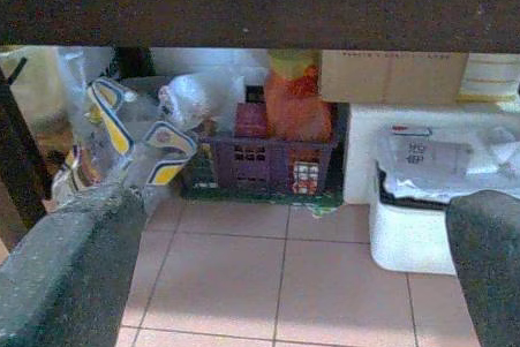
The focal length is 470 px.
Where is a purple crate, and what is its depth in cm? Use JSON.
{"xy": [268, 166], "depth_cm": 111.3}
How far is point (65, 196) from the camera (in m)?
1.08
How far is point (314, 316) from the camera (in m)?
0.91
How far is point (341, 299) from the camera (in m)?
0.94
